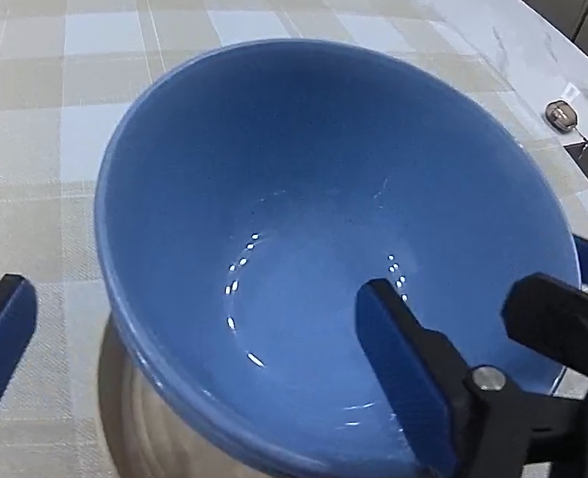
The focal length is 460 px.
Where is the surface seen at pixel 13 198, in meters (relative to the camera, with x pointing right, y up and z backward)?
(-0.205, 0.025, -0.293)

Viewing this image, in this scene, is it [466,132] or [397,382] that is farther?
[466,132]

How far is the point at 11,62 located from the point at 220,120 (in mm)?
330

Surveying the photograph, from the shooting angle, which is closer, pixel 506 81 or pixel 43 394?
pixel 43 394

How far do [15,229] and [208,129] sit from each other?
0.178 meters

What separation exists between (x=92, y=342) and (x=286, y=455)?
186mm

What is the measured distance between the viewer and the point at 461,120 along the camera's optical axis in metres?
0.229

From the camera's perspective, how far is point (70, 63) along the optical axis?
40.3cm

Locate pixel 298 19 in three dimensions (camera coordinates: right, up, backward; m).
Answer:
(0.015, 0.292, -0.572)

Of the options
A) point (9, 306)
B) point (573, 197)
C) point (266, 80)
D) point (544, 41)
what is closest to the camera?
point (9, 306)

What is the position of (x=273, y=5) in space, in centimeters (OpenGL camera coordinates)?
(-1.8, 32.0, -58.1)

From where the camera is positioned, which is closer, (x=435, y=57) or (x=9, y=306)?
(x=9, y=306)

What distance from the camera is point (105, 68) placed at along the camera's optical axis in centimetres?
40.9

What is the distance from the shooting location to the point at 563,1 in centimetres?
147.4

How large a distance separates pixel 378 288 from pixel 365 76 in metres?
0.151

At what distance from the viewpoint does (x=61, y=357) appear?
0.791 ft

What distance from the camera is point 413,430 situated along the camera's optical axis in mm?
90

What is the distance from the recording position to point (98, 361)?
0.244m

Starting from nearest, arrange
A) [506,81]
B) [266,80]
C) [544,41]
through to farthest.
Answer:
[266,80] < [506,81] < [544,41]

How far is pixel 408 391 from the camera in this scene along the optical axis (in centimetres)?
9.4

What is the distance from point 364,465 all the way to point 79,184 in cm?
29.3

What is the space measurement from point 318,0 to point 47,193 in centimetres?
51.6

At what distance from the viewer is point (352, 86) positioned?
0.233m
